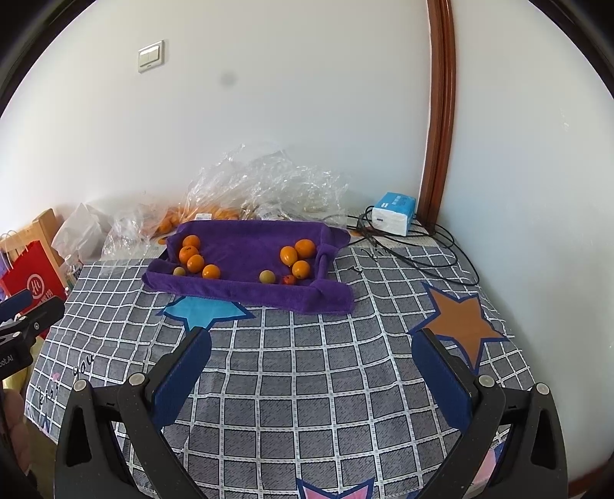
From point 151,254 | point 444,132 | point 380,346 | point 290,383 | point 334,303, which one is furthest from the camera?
point 444,132

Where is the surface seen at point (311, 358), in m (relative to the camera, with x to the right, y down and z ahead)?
(-0.001, 0.127, 0.289)

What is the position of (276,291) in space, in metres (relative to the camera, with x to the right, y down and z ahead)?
(-0.054, 0.045, 0.348)

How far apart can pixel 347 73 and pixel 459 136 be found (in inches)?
13.20

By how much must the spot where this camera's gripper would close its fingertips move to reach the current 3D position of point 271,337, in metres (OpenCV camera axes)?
(-0.057, 0.069, 0.185)

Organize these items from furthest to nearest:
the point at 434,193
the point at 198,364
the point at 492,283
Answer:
the point at 434,193 > the point at 492,283 > the point at 198,364

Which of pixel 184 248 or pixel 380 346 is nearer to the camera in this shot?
pixel 380 346

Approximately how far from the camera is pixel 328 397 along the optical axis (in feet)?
0.788

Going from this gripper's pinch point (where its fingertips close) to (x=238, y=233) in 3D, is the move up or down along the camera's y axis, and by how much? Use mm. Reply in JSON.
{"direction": "up", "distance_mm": 100}

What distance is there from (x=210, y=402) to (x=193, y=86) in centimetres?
68.8

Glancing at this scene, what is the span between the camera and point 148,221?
1.598ft

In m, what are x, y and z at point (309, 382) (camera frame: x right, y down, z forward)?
(-0.003, 0.146, 0.259)

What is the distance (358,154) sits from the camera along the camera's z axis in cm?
59.2

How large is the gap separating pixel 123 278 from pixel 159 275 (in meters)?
0.142

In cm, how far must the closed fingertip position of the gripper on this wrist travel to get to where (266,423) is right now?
17.5

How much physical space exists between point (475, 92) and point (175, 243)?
2.575 ft

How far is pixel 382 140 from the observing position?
0.571 meters

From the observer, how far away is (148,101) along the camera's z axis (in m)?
0.428

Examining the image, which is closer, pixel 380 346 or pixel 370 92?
pixel 380 346

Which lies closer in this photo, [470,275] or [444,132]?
[470,275]

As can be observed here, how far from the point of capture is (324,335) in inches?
12.48

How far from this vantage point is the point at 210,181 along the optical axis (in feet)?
1.823

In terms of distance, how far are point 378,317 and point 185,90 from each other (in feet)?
2.287

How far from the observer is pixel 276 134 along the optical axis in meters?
0.546

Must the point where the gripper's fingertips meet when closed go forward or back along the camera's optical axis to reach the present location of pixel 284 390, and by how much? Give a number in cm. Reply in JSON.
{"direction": "forward", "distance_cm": 12.0}

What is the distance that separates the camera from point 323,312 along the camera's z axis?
34.8cm

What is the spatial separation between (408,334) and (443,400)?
0.258 meters
